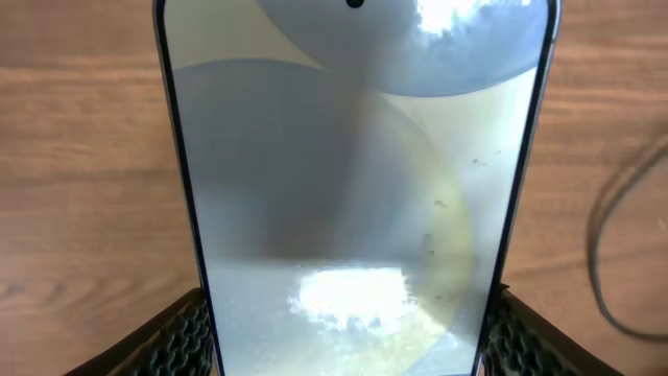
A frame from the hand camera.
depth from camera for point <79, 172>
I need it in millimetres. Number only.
231

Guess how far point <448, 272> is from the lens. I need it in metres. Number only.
0.087

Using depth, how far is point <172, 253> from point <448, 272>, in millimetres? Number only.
236

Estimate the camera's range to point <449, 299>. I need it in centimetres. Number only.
9.0

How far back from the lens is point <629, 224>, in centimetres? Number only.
27.4

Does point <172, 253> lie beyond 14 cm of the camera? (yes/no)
yes

